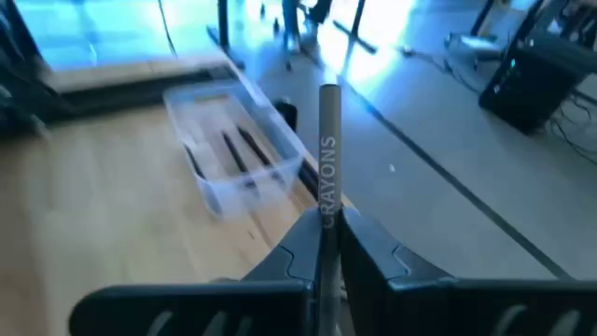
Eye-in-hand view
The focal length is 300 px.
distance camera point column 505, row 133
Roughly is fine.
Somewhere near 225 cm.
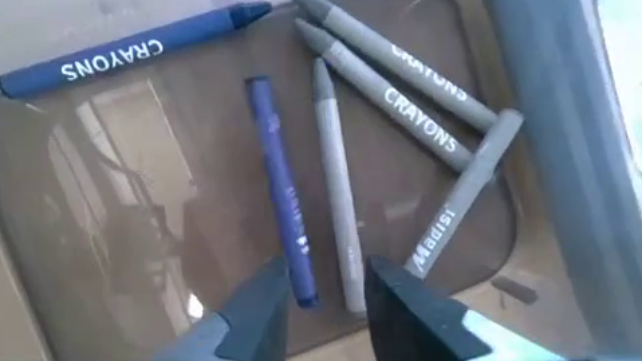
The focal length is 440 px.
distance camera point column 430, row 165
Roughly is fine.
Somewhere near 16 cm.
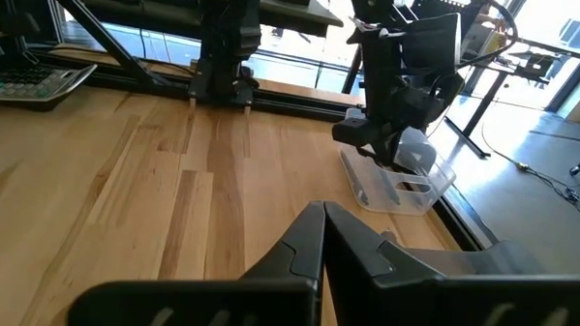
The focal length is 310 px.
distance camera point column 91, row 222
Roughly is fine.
Somewhere near 34 cm.
